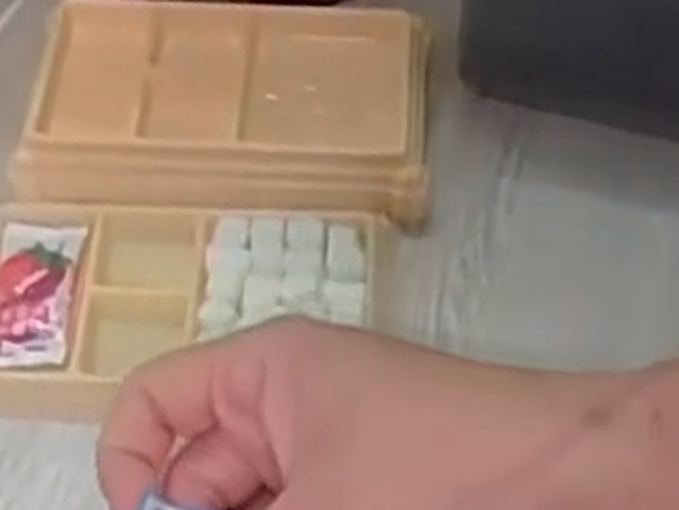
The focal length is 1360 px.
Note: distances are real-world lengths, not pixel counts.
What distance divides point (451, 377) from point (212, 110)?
0.627 ft

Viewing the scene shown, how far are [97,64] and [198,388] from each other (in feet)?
0.62

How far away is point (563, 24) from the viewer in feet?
1.49

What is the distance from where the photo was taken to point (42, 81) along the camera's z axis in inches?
19.64

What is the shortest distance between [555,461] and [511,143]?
0.21 metres

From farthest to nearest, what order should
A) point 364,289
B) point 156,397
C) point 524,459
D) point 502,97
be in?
point 502,97 > point 364,289 > point 156,397 > point 524,459

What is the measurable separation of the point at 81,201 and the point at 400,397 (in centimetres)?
18.8

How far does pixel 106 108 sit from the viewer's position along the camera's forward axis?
494 mm

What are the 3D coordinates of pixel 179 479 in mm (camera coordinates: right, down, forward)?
(-41, 58, 351)

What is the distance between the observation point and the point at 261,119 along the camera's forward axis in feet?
1.57

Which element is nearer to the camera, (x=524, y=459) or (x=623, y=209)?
(x=524, y=459)

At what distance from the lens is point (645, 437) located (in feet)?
1.01

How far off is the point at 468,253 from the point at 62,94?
0.16 m

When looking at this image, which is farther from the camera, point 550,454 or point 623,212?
point 623,212

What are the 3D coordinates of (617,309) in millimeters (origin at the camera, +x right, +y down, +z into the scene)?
(92, 18, 452)

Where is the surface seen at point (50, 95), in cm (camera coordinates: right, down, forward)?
(-10.6, -5.8, 49.4)

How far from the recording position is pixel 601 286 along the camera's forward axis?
457 mm

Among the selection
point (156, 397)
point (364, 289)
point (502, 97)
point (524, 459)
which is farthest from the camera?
point (502, 97)

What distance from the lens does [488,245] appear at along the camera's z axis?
458 millimetres

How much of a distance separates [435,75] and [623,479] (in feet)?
0.75

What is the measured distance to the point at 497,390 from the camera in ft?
1.02

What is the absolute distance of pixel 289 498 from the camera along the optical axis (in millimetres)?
310
